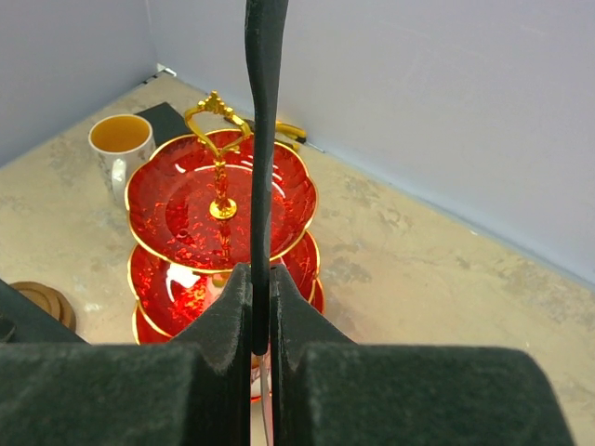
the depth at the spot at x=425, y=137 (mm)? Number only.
656
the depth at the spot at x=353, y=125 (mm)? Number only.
715
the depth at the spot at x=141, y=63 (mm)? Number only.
859
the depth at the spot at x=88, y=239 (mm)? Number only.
577
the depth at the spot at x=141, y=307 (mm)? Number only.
371
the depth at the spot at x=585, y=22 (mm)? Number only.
472
